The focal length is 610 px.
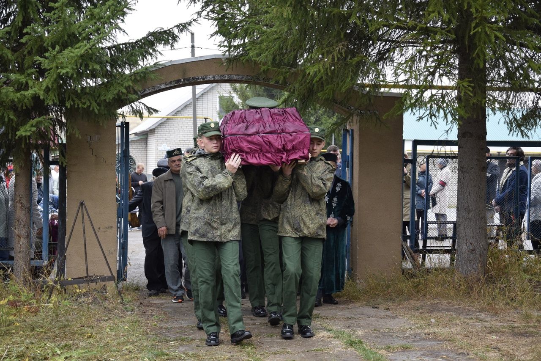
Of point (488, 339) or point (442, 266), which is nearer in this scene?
point (488, 339)

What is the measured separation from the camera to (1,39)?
678cm

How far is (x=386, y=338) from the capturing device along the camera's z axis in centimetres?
545

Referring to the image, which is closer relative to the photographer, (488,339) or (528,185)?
(488,339)

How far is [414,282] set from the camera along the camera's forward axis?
7.55 m

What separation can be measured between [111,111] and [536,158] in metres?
5.87

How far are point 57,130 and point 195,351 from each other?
3.75 meters

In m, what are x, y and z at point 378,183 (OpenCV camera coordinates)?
(1.43, 0.03, 8.10)

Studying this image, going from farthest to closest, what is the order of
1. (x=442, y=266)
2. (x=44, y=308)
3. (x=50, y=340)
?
(x=442, y=266), (x=44, y=308), (x=50, y=340)

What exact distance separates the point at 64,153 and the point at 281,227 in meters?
3.36

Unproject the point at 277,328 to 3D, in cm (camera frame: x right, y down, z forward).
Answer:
(6, 143, 590)

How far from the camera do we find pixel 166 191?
7711 mm

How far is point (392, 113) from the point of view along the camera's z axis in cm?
622

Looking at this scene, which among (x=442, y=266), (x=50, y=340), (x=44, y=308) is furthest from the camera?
(x=442, y=266)

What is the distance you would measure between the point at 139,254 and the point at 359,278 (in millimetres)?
6080

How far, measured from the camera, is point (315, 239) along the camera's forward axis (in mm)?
5645

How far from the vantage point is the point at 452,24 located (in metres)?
5.47

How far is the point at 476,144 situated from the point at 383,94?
1.27m

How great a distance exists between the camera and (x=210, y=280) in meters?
5.38

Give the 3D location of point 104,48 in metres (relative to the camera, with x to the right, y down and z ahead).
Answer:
(-1.94, -1.54, 7.12)

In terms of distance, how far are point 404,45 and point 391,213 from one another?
2.60 m

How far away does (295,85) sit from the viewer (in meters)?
6.99

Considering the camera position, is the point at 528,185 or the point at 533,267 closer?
the point at 533,267
